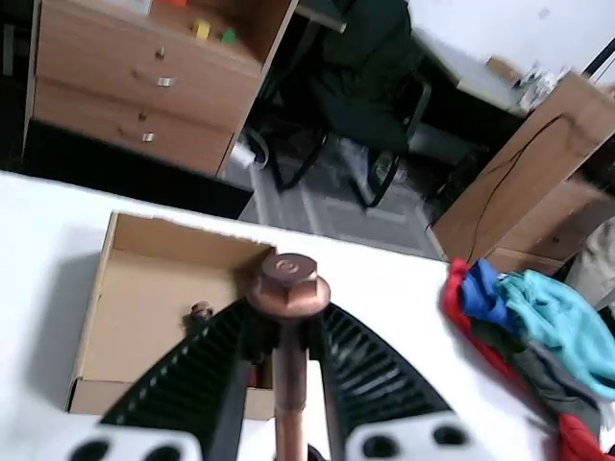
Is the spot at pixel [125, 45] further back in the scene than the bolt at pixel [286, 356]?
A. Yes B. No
A. Yes
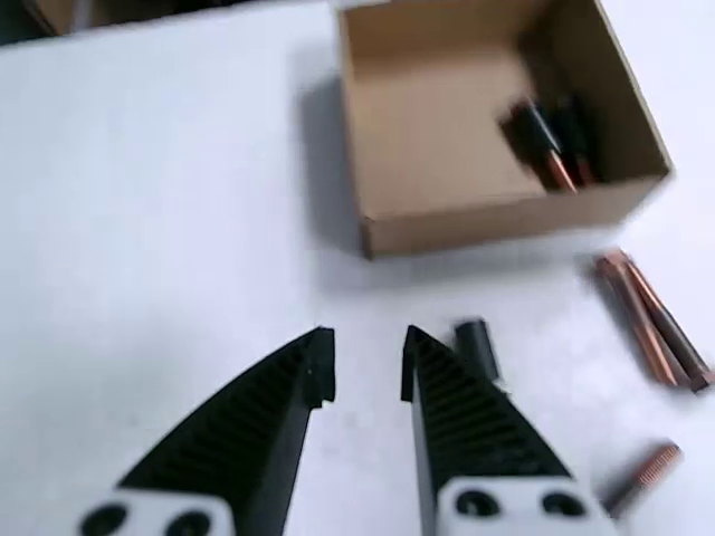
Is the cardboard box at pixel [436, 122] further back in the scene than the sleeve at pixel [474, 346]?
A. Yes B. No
A. Yes
